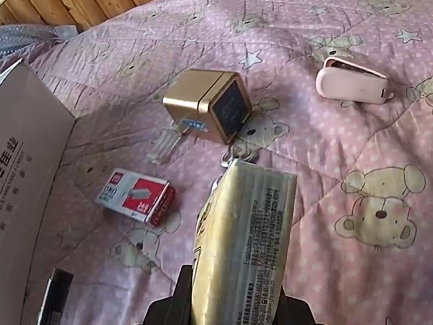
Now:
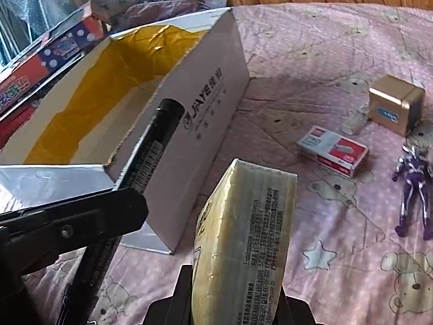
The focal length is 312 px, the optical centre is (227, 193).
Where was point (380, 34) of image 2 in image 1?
[217, 11]
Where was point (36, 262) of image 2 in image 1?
on the gripper
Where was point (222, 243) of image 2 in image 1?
moved
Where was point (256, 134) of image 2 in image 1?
[70, 194]
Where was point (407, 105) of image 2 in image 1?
[206, 106]
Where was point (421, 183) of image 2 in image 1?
hidden
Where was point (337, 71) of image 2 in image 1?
[159, 79]
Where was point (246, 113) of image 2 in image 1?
[66, 168]
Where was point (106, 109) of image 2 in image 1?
out of view
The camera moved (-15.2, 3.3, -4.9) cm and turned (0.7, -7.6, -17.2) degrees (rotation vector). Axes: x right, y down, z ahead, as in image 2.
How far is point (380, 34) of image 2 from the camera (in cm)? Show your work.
Same point in image 1: (217, 11)
Lens distortion: too large to triangulate
Estimated depth ≈ 44.4 cm
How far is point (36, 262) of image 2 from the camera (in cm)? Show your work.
Same point in image 1: it moves with the camera, so can't triangulate
Estimated depth ≈ 8.7 cm
